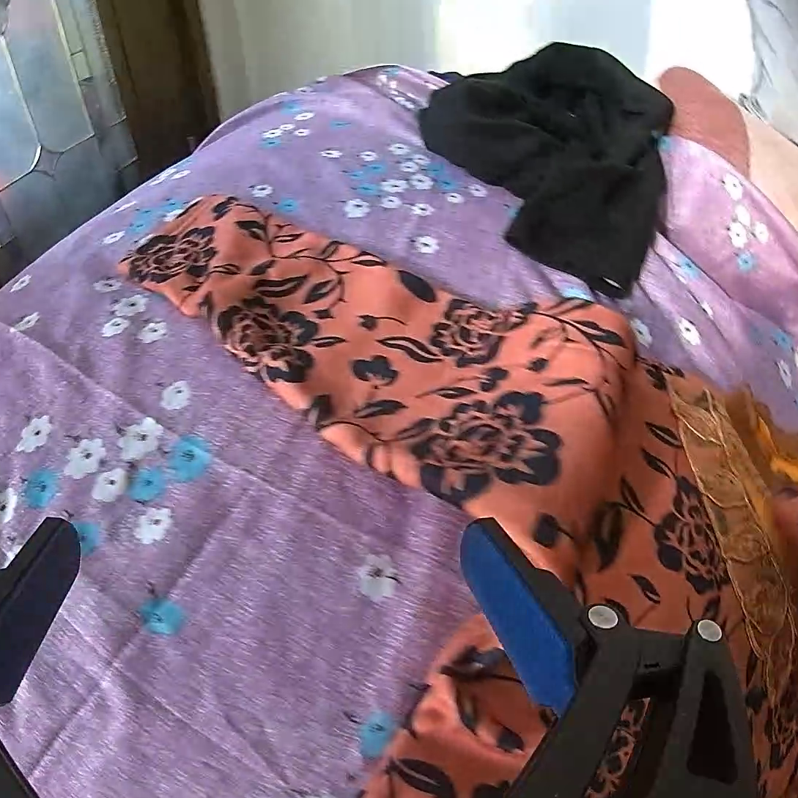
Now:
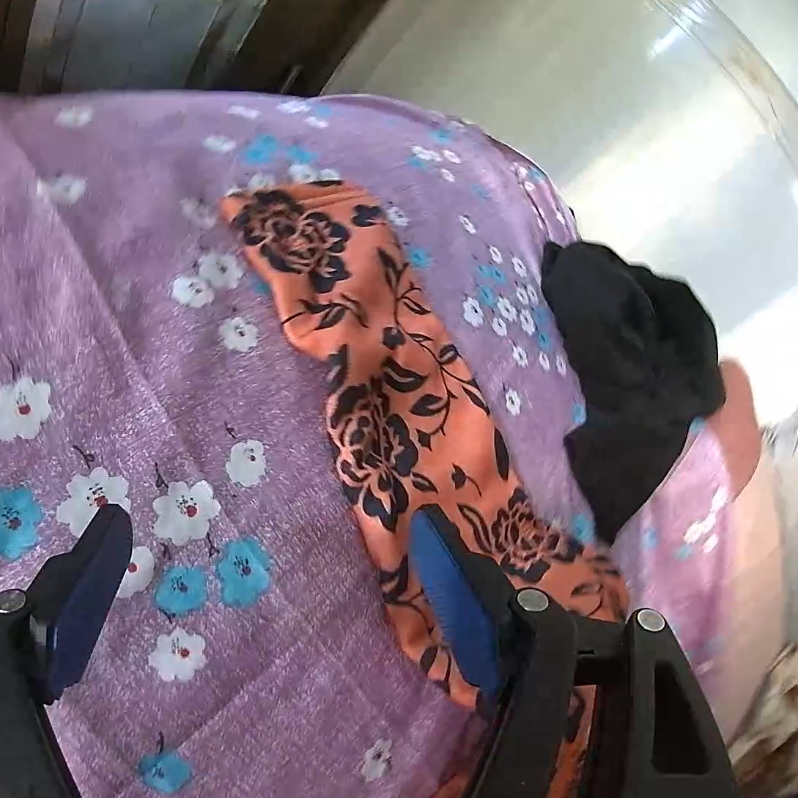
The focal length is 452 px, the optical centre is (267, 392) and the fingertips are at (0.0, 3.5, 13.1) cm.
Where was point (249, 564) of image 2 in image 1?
[192, 452]
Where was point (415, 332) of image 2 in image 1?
[291, 253]
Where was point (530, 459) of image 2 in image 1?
[468, 275]
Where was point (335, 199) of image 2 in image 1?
[197, 215]
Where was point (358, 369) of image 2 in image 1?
[225, 300]
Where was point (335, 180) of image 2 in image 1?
[195, 203]
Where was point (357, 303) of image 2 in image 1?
[228, 265]
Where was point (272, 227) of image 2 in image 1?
[154, 261]
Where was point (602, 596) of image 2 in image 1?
[565, 333]
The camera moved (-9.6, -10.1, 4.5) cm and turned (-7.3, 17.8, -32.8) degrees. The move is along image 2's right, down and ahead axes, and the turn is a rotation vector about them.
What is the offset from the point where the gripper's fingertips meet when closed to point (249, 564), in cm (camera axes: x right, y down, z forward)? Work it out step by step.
In image 1: (192, 452)
Lens distortion: small
With the camera's turn undone = (192, 452) rotated by (7.3, -17.8, 32.8) degrees = (36, 302)
Parallax in y = 302 - 564 = -262 px
Pixels from centre = 302 - 392 = -90 px
Depth = (focal length * move down - pixels from centre * move ahead) / parallax = (452 * (-10.1) - (-90) * 4.5) / (-262) = (-4565.2 - (-405)) / (-262) = -4160.2 / (-262) = 15.9 cm
Right of the camera: about -0.7 cm
Down from the camera: about 6.4 cm
Offset = (right, down, depth) - fingertips = (-0.7, 6.4, 15.9) - (0.0, 3.5, 13.1) = (-0.7, 2.9, 2.8) cm
Between the fingers? no
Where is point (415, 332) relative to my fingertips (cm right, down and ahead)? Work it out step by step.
In image 1: (291, 253)
Lens distortion: small
With the camera's turn undone = (291, 253) rotated by (7.3, -17.8, 32.8) degrees = (247, 186)
Parallax in x = 247 - 415 = -168 px
Pixels from centre = 247 - 267 = -20 px
Depth = (focal length * move right - pixels from centre * move ahead) / parallax = (452 * (-9.6) - (-20) * 4.5) / (-168) = (-4339.2 - (-90)) / (-168) = -4249.2 / (-168) = 25.3 cm
Right of the camera: about 8.6 cm
Down from the camera: about -3.5 cm
Offset = (right, down, depth) - fingertips = (8.6, -3.5, 25.3) - (0.0, 3.5, 13.1) = (8.6, -7.0, 12.2) cm
Between the fingers? no
